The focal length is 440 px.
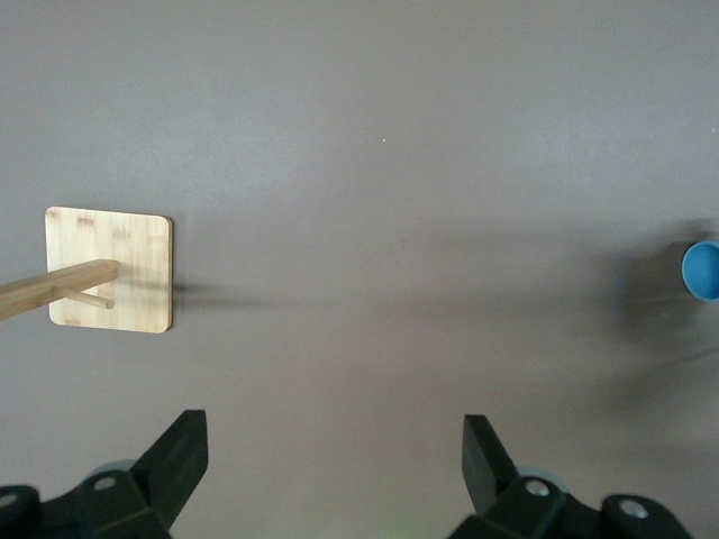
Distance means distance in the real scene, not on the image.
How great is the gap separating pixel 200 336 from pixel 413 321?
0.30 metres

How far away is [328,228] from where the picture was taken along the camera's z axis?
1.916ft

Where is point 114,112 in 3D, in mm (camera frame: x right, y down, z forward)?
(-318, -207, 552)

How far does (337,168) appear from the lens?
0.57 metres

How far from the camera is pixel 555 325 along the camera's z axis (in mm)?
615

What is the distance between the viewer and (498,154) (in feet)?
1.87

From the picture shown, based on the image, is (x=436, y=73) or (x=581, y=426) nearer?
(x=436, y=73)

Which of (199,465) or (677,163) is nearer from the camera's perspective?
(199,465)

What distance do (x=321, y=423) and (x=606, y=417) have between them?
42.1cm

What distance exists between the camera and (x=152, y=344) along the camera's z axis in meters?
0.61

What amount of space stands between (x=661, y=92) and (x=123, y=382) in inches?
32.70

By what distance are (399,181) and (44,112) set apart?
1.517 feet

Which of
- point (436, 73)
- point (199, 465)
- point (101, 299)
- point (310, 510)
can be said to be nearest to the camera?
point (199, 465)

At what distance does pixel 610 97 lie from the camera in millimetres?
560

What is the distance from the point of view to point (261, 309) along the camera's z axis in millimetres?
602

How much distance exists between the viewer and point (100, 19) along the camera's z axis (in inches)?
20.95

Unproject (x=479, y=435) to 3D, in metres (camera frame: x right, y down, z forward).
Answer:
(0.036, 0.050, 0.134)

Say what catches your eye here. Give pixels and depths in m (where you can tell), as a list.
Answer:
- cup [704,271]
- wooden stand [110,271]: 0.561 m
